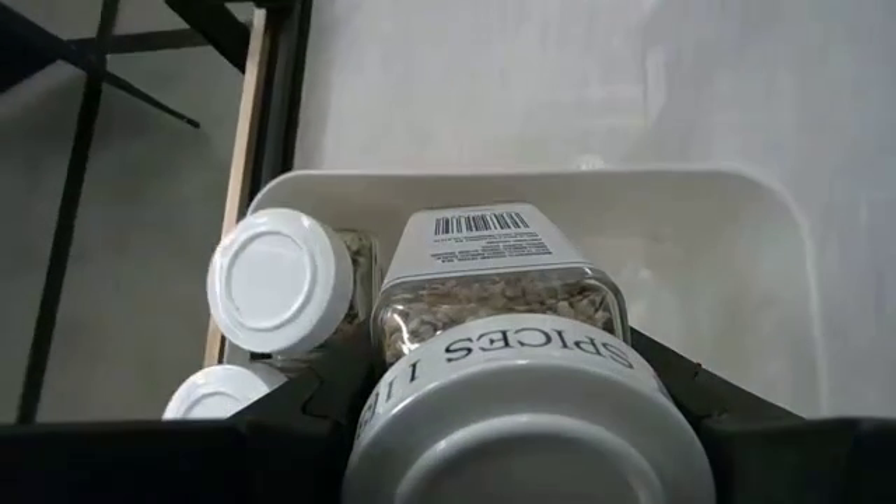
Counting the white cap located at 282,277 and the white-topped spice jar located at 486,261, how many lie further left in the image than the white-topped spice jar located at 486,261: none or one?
One
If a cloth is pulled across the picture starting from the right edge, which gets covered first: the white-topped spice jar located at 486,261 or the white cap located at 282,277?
The white-topped spice jar
